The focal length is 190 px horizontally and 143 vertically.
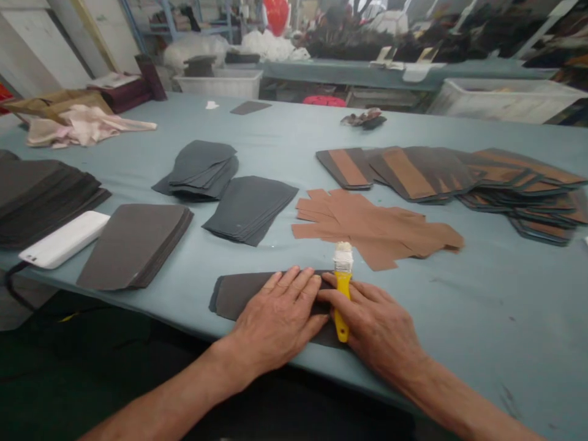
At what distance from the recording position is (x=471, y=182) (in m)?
0.55

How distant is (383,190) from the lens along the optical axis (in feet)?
1.75

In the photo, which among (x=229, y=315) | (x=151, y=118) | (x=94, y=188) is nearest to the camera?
(x=229, y=315)

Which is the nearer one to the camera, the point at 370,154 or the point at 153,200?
the point at 153,200

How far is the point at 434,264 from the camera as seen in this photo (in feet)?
1.29

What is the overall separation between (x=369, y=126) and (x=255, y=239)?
0.78 metres

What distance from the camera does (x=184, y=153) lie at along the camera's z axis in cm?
45.8

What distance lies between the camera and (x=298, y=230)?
0.40 m

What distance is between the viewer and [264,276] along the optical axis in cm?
31.5

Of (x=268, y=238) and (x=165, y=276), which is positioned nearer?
(x=165, y=276)

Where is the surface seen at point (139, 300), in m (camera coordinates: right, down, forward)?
(-0.236, 0.165, 0.256)

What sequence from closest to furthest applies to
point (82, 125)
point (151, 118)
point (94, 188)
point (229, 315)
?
point (229, 315) < point (94, 188) < point (82, 125) < point (151, 118)

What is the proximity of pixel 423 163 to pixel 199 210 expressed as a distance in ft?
1.95

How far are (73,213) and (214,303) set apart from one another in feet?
1.29

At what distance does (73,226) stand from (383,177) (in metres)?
0.72

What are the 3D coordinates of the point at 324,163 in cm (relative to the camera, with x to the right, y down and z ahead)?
(8.4, -22.1, 59.8)

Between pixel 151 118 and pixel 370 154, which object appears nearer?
pixel 370 154

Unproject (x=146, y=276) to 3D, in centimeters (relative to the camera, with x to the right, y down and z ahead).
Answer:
(-23.3, 11.9, 26.6)

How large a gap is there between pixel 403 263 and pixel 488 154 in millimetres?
546

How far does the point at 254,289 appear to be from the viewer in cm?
30.0

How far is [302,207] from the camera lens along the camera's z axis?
0.46m

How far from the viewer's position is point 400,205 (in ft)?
1.66

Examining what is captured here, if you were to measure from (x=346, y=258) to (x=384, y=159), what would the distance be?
1.486 feet
